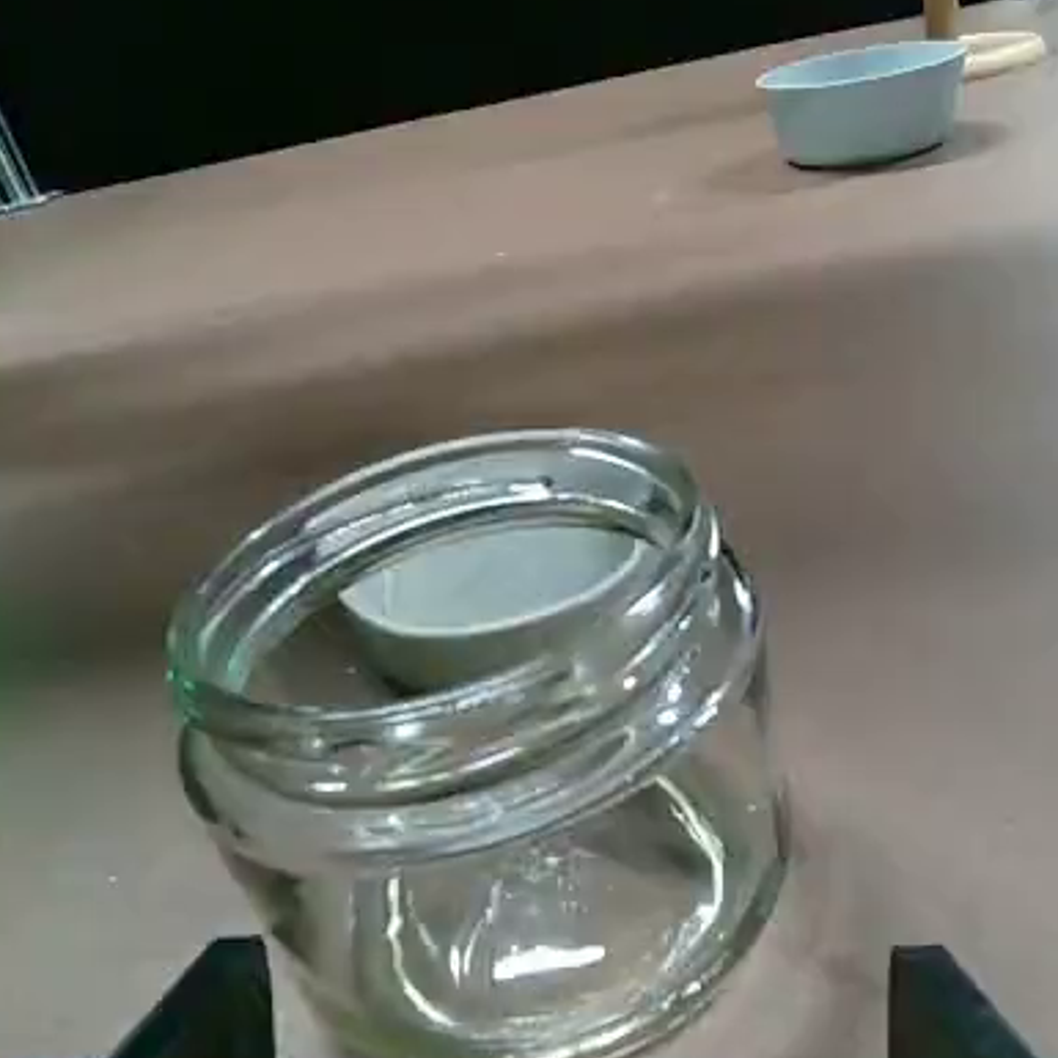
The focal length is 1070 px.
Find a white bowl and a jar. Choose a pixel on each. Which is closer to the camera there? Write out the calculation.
White bowl: at (880, 103), depth ≈ 56.9 cm
Jar: at (550, 908), depth ≈ 16.4 cm
Comparison: 16.4 < 56.9
Answer: jar
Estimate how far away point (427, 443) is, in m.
0.366
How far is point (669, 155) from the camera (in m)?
0.718
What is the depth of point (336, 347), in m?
0.483
